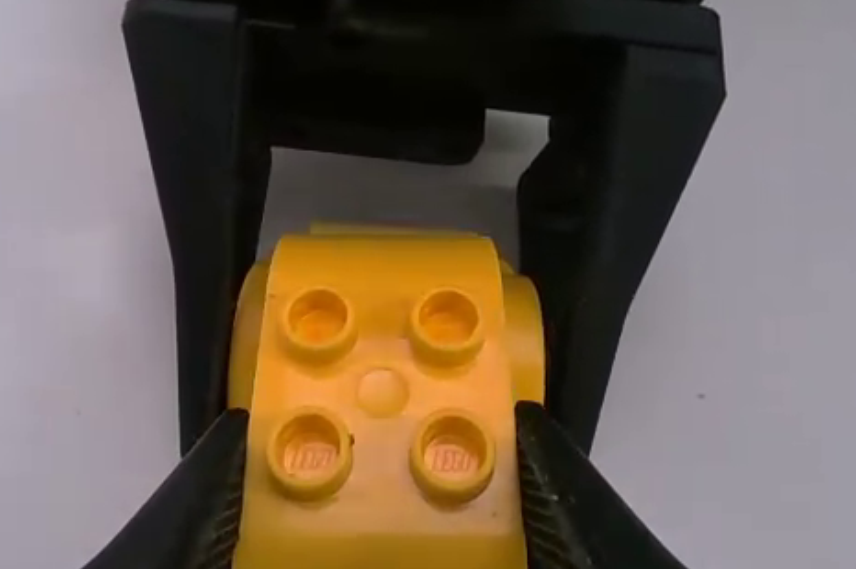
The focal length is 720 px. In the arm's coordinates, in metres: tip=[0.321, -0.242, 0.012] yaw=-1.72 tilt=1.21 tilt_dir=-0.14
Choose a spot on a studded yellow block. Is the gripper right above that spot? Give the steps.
Studded yellow block: pixel (382, 393)
Where the gripper would land: (388, 446)
Error right in the picture ≈ 0.000 m
Error up in the picture ≈ 0.001 m
Picture right, in the arm's axes = (cos(yaw), sin(yaw)) = (cos(-1.72), sin(-1.72)) = (-0.149, -0.989)
Picture up, in the arm's axes = (-sin(yaw), cos(yaw)) = (0.989, -0.149)
Move = error right × picture right + error up × picture up = 0.000 × (-0.149, -0.989) + 0.001 × (0.989, -0.149) = (0.001, 0.000) m
Goal = tip + move = (0.321, -0.242) + (0.001, 0.000) = (0.322, -0.242) m
Length of the move = √(0.001² + 0.000²) = 0.001 m
Lined up (within 0.02 m)? 0.001 < 0.02, so yes
